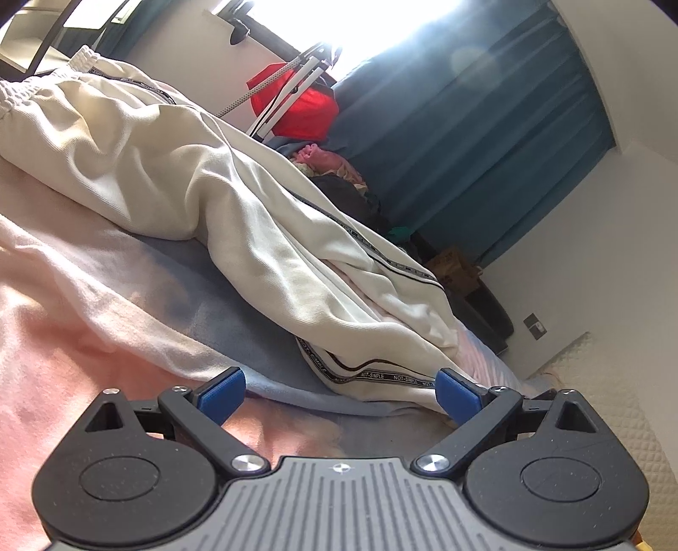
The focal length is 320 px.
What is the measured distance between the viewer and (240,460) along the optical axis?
0.06m

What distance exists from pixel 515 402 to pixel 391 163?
174.9cm

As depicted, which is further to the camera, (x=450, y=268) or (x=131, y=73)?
(x=450, y=268)

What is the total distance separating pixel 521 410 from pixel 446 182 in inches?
74.37

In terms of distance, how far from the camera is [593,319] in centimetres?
135.6

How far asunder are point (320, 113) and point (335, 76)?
0.42 m

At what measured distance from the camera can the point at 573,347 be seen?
1.33 metres

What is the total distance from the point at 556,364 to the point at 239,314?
1655 mm

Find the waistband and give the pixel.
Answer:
(16, 98)

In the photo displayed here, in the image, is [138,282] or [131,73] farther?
[131,73]

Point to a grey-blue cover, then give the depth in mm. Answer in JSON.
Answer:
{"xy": [220, 296], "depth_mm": 263}

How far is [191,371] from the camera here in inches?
7.36

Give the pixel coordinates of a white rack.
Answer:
(282, 108)

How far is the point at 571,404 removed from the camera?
0.248 feet

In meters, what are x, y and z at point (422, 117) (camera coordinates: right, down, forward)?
(0.433, -0.964, 1.485)

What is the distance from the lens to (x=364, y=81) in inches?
51.78

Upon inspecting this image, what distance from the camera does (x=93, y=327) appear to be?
14.2 cm

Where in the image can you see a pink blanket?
(63, 318)

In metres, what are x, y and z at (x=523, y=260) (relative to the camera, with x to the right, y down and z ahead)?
(1.262, -0.239, 1.949)

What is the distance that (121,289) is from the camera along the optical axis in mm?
185

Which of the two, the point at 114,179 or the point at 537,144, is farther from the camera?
the point at 537,144
